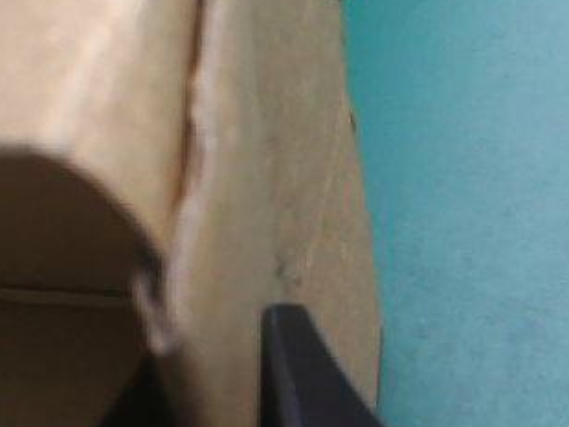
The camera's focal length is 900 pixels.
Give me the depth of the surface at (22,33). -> Approx. 7.8 cm.
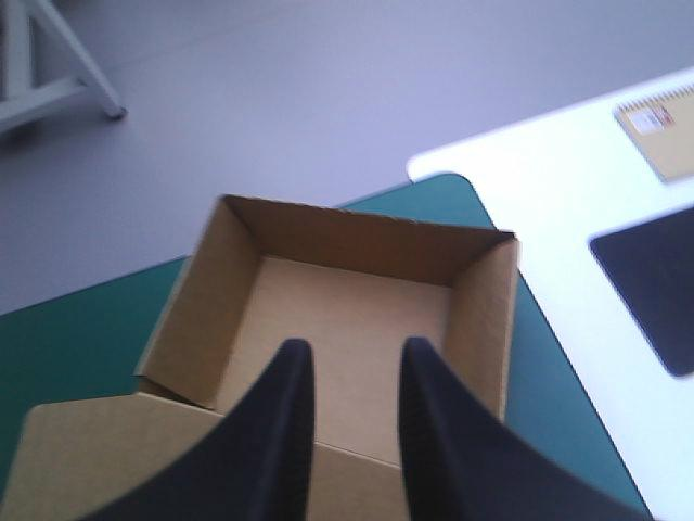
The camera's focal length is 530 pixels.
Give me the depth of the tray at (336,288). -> Approx. 55.3 cm.
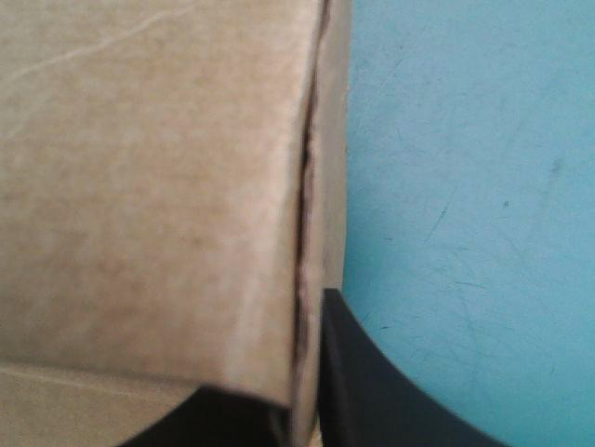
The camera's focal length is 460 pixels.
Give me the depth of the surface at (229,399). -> Approx. 7.2 cm.
